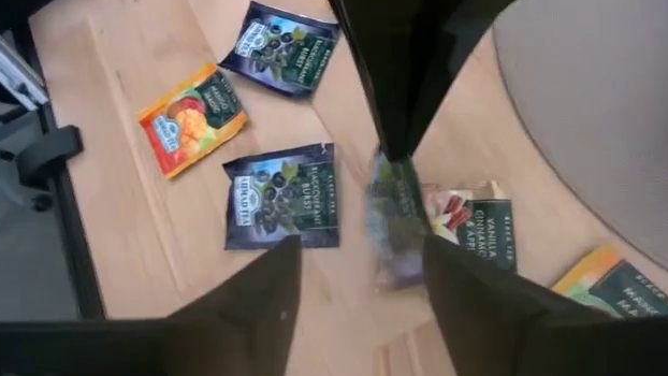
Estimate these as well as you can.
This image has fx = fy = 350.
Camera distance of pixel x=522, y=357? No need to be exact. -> 6cm.
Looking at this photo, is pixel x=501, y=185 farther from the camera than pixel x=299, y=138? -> No.
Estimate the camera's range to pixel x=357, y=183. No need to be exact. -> 22cm.
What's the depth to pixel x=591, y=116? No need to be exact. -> 20cm.
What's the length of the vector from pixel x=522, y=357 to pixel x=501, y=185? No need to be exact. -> 16cm.
